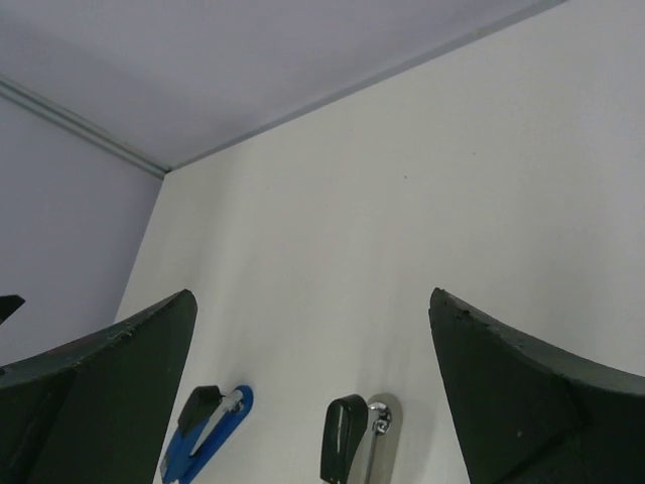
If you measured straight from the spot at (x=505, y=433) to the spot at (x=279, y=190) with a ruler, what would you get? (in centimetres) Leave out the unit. 53.2
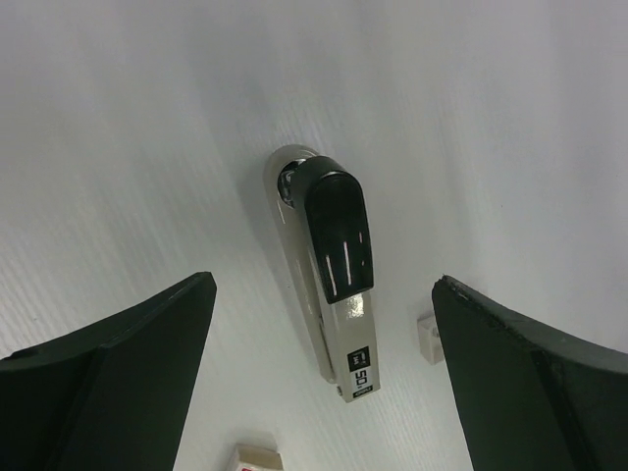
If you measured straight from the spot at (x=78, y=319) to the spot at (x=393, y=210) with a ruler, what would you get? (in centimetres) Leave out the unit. 18.9
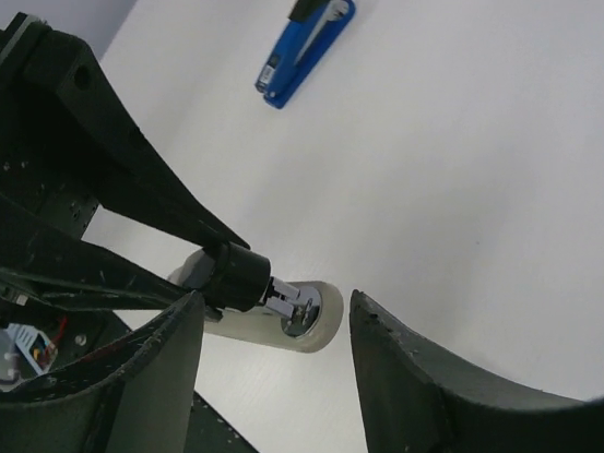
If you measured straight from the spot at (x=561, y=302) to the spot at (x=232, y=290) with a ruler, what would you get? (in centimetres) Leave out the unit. 26.9
